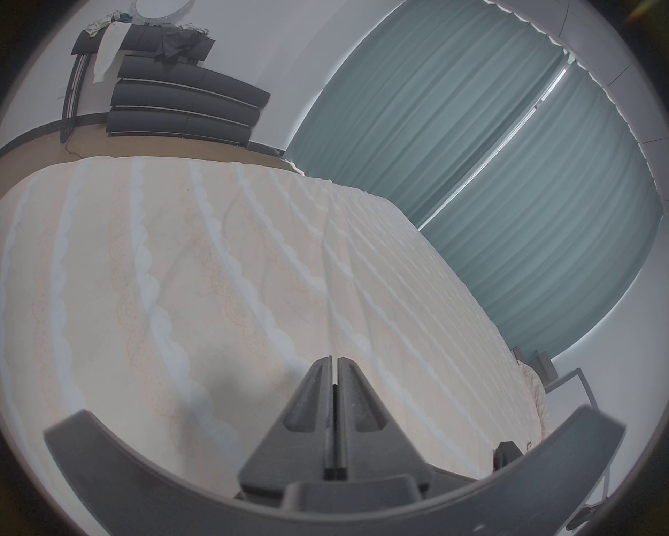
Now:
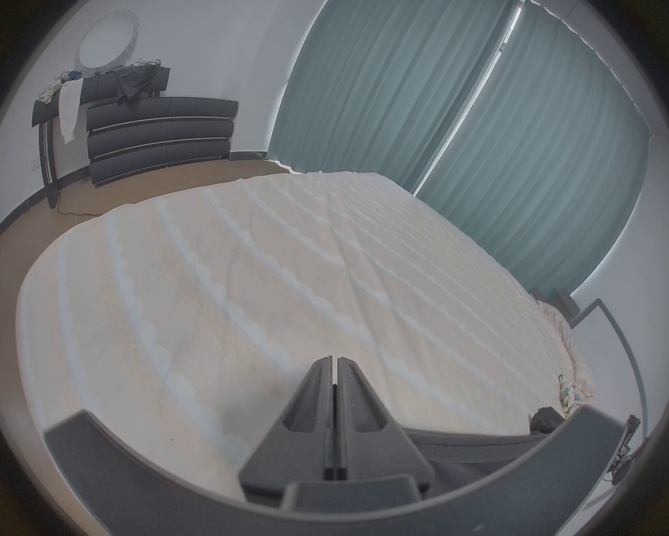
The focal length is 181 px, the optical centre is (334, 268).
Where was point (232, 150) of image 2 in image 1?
[251, 140]
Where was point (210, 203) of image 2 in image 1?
[191, 178]
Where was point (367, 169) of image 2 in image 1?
[377, 193]
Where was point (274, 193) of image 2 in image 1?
[270, 187]
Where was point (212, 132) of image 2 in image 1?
[236, 116]
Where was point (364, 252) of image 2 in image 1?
[355, 281]
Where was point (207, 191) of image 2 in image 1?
[194, 164]
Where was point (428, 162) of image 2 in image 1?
[440, 200]
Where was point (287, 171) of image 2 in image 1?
[298, 173]
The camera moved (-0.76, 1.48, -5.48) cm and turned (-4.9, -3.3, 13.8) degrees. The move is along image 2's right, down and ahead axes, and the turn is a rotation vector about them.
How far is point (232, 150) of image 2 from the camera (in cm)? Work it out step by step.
In image 1: (251, 140)
Lens distortion: too large to triangulate
Depth ≈ 144.0 cm
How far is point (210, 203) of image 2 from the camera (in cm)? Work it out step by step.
In image 1: (191, 178)
Lens distortion: too large to triangulate
Depth ≈ 23.9 cm
